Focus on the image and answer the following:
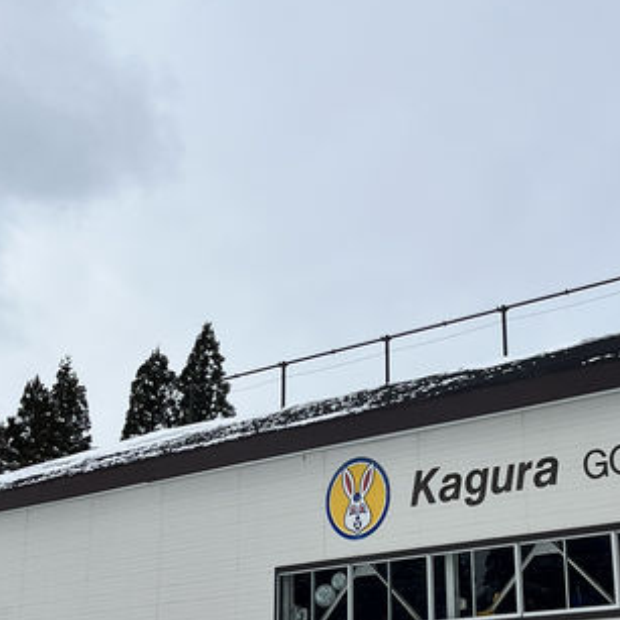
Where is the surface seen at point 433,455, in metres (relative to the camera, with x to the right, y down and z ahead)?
(2.02, 2.39, 19.86)

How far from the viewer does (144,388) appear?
53032mm

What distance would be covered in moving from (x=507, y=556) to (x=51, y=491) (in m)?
10.8

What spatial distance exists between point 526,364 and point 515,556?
9.87 ft

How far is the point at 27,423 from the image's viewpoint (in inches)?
2118

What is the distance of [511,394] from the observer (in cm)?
1894

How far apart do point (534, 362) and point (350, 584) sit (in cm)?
493

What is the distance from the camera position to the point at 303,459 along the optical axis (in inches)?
852

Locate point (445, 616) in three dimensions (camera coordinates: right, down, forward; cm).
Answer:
(213, 485, 1902)

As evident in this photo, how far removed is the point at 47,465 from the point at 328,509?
9506 millimetres

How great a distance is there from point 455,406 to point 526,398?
1.31 meters

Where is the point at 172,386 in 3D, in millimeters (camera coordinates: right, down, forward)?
(-5891, 3347, 53297)

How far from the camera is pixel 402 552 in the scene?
19745mm

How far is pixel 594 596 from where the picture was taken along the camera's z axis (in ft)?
57.2

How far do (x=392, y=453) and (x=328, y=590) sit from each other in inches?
104

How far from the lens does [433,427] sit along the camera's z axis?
65.3ft

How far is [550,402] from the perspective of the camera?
1855 centimetres

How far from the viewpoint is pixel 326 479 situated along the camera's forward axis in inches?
836
